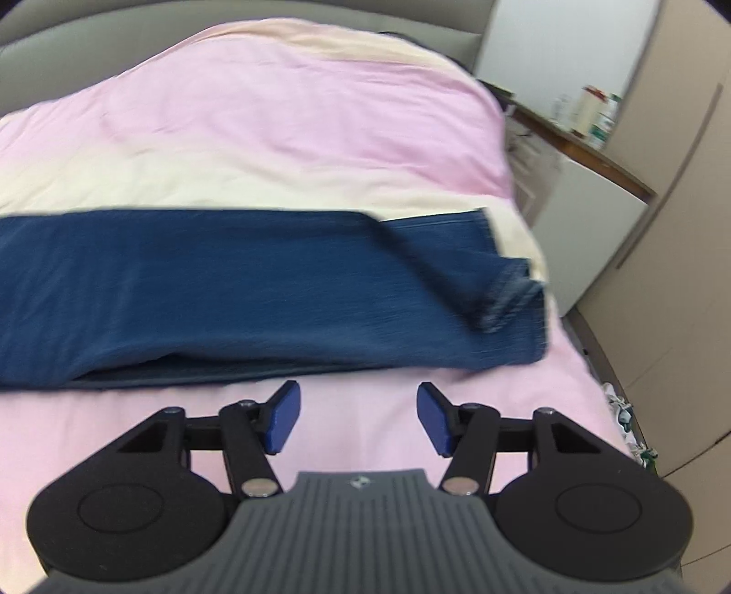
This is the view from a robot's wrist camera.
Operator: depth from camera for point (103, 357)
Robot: Its depth is about 182 mm.
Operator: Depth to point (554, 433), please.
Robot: Estimated at 78 mm.
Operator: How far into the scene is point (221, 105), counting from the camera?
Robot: The depth is 422 mm.
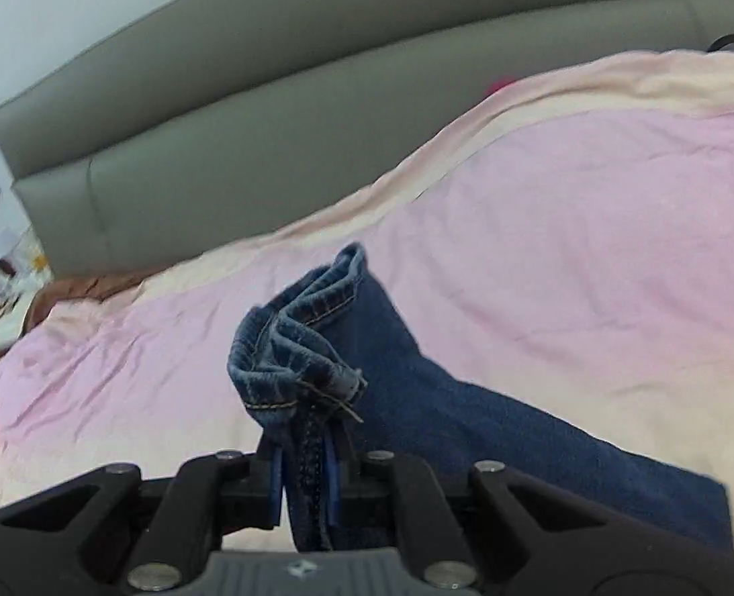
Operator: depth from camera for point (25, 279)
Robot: Its depth is about 1241 mm.
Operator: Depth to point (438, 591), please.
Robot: Estimated at 53 mm.
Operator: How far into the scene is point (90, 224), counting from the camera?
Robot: The depth is 980 mm.
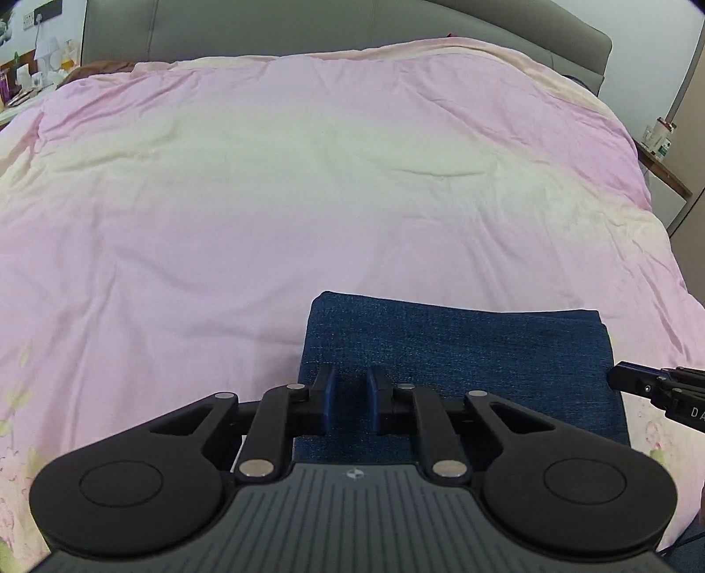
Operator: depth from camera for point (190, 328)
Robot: Its depth is about 230 mm.
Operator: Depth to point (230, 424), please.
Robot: Estimated at 83 mm.
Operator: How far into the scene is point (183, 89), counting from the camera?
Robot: The depth is 484 mm.
